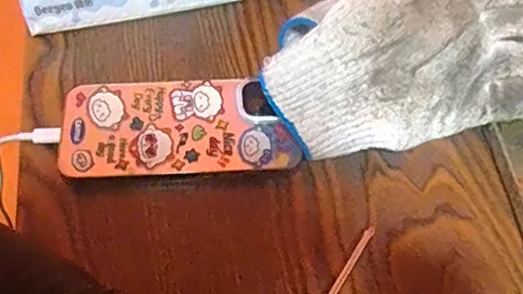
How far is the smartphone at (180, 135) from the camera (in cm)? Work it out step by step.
Edge pixels: (57, 161), (303, 153)
Physical size across the view ≈ 15.0 cm
Size in the image = √((303 - 57)² + (161 - 153)²) = 246 px
Focal length ≈ 540 px
Depth = focal length × physical size / size in the image = 540 × 15.0 / 246 = 32.9 cm
